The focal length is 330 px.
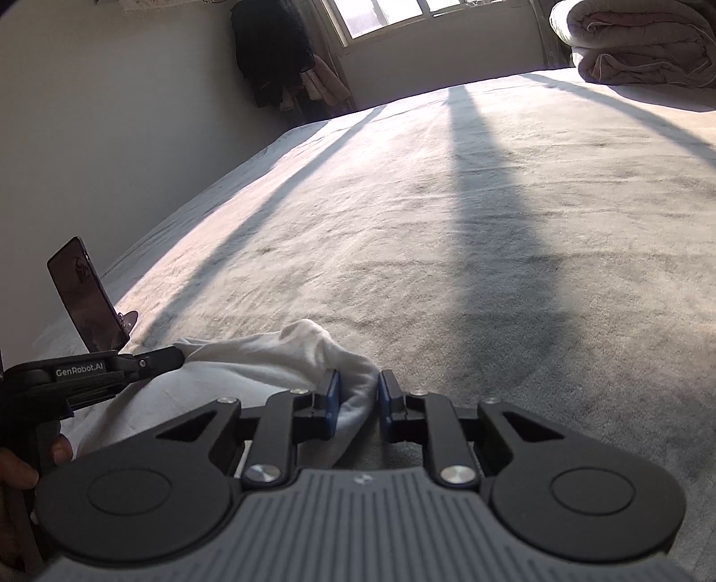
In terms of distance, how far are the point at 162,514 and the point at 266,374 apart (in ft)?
0.414

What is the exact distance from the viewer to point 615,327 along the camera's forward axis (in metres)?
0.127

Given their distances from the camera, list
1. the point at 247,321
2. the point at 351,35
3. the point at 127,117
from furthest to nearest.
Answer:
the point at 351,35 → the point at 127,117 → the point at 247,321

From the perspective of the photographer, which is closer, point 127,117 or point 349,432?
point 349,432

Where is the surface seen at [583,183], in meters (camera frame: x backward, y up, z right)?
(-0.237, 0.102, 0.200)

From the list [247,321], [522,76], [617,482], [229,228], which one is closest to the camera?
[617,482]

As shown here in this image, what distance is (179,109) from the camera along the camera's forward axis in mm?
1625

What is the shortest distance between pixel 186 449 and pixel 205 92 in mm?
2470

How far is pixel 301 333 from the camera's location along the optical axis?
17.8 centimetres

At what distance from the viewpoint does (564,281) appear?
16.6 centimetres

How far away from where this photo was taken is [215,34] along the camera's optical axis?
175.4cm

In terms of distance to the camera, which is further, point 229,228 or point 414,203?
point 229,228

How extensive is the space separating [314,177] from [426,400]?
22.05 inches

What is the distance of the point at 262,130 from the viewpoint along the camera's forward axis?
2.234m

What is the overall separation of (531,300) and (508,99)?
2.301 feet

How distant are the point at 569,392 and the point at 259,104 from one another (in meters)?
2.695

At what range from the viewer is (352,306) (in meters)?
0.227

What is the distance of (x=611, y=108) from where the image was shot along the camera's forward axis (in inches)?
14.82

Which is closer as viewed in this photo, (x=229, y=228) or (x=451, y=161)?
(x=451, y=161)

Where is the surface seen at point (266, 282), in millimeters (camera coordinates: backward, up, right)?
(-306, 15, -90)

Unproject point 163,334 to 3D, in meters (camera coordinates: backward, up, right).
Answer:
(-0.314, -0.040, -0.214)

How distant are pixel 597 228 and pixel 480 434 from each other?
7.54 inches

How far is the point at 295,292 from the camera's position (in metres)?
0.273
